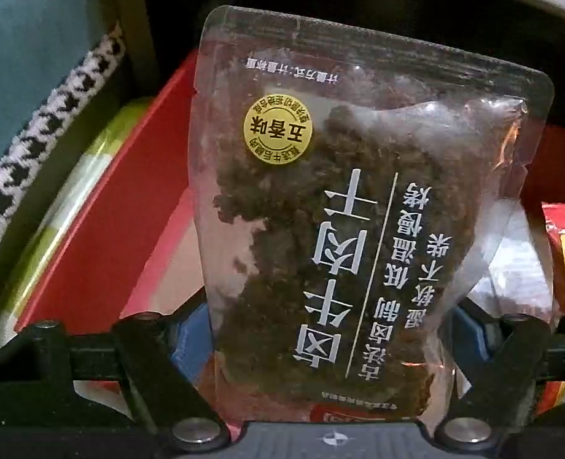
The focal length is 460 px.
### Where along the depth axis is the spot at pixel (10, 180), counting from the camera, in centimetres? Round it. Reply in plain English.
The camera sees the spot at pixel (10, 180) at a depth of 19 centimetres.

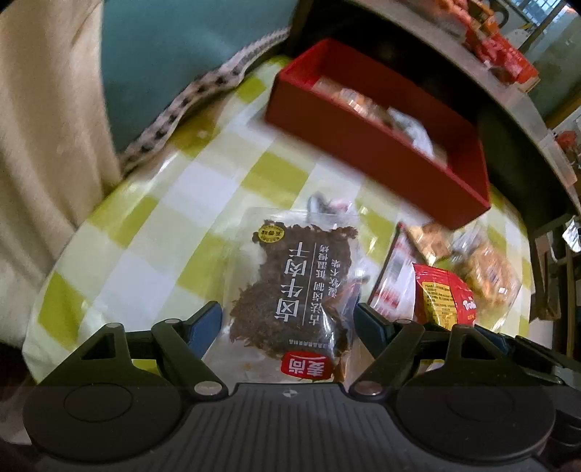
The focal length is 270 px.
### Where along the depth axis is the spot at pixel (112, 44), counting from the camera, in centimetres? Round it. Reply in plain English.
The camera sees the spot at pixel (112, 44) at a depth of 13 centimetres.

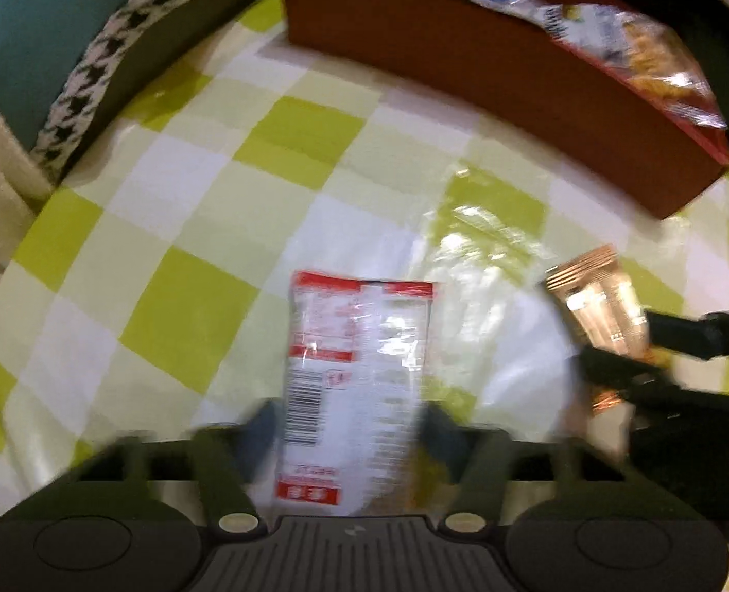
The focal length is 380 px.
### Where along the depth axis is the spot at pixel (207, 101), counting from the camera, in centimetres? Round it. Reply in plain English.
The camera sees the spot at pixel (207, 101) at a depth of 22 centimetres.

